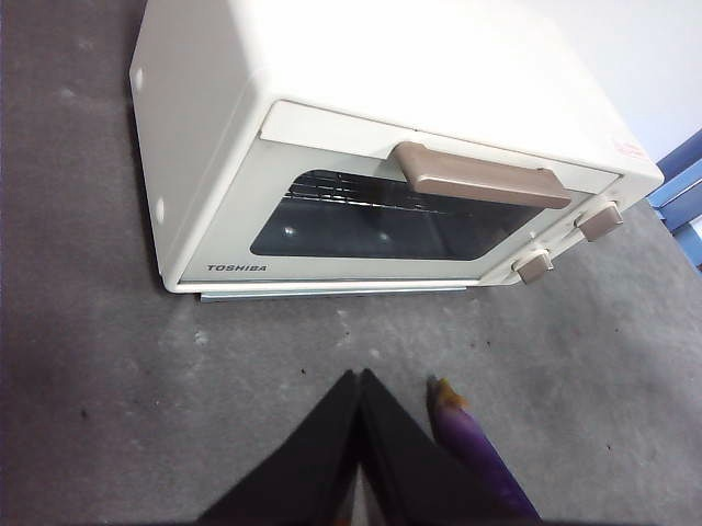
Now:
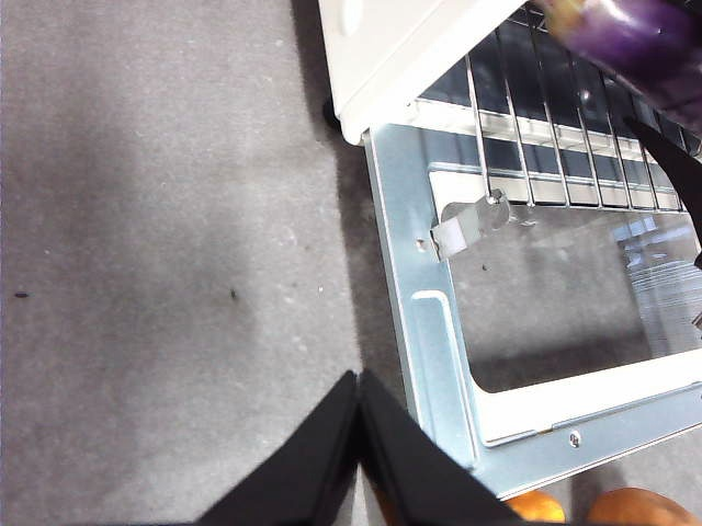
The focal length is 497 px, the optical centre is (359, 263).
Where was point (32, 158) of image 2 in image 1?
out of view
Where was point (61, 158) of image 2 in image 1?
out of view
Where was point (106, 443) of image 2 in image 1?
out of view
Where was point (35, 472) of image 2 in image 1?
out of view
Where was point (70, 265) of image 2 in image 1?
out of view
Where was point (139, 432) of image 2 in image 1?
[4, 521]
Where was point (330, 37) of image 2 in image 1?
[155, 226]
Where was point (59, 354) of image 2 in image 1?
out of view
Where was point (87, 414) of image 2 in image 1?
out of view
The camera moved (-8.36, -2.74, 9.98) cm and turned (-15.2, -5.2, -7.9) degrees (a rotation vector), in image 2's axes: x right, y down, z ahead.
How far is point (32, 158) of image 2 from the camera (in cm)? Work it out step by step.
Match in image 1: out of view, so can't triangulate
Depth ≈ 18.8 cm
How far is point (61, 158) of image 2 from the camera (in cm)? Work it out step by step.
Match in image 1: out of view, so can't triangulate
Depth ≈ 19.3 cm
